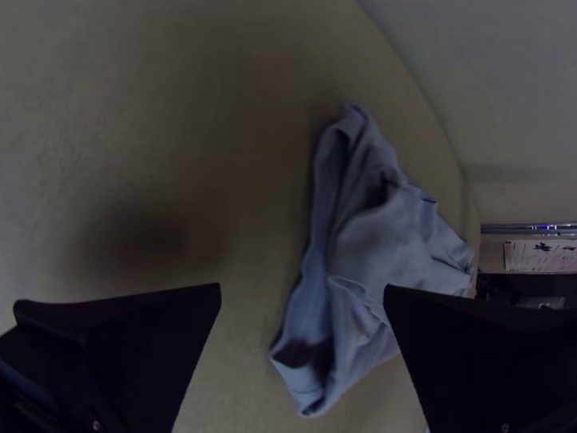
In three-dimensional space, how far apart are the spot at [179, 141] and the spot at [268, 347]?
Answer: 12.7cm
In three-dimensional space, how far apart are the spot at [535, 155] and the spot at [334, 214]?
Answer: 59.4cm
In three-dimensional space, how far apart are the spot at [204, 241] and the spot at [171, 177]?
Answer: 3.5cm
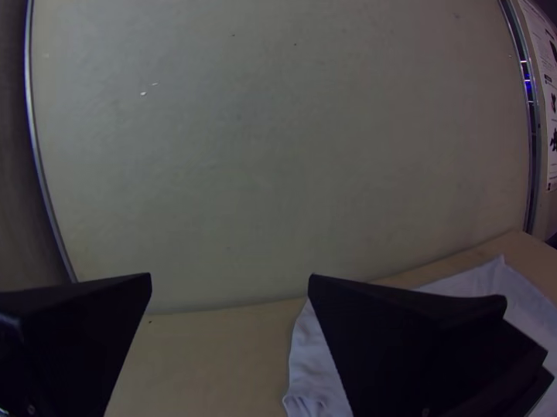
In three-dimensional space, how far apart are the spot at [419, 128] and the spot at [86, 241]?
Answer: 78.7cm
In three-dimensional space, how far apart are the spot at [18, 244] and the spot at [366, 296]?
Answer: 62.9cm
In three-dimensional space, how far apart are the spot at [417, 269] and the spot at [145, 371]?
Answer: 61.0cm
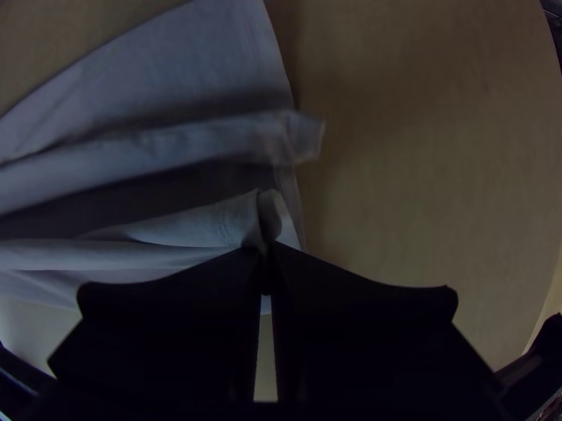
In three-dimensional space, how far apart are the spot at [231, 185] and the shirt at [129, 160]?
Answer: 6.5cm
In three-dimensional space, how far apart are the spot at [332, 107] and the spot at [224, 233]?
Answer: 9.8cm
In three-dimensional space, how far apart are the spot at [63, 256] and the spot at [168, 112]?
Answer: 11.5cm
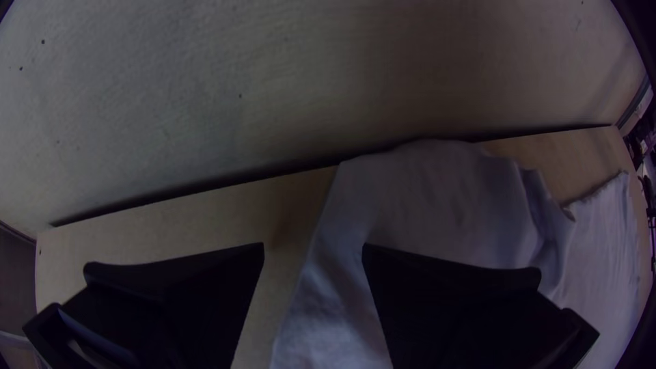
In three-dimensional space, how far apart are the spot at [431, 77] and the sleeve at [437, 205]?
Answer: 7.3cm
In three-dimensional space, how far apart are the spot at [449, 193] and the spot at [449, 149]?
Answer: 3.0cm
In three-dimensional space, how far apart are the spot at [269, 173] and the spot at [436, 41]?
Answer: 13.1cm
